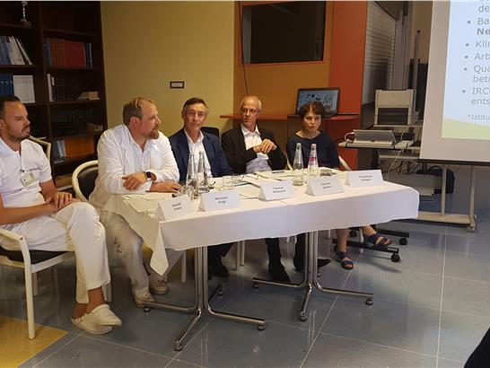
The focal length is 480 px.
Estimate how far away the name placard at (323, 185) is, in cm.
243.6
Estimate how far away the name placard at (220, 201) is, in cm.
218.2
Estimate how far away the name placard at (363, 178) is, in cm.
261.5
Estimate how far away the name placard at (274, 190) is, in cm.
234.2
